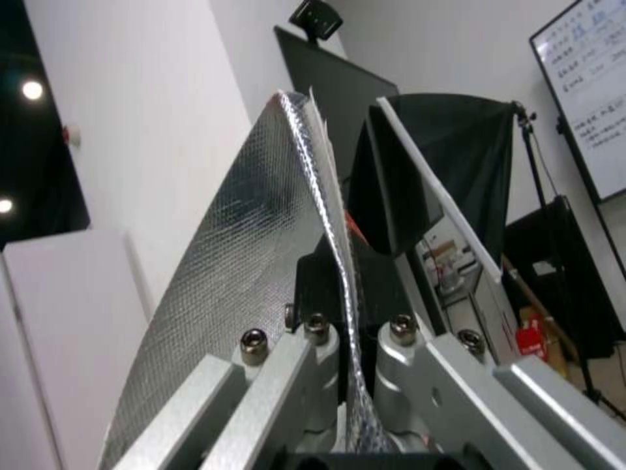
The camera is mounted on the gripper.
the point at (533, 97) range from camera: 2.13 m.
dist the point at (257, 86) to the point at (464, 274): 1.50 m.
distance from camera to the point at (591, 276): 2.13 m.
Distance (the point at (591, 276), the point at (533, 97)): 1.00 m.
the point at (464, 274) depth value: 1.90 m.
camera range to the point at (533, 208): 2.24 m.
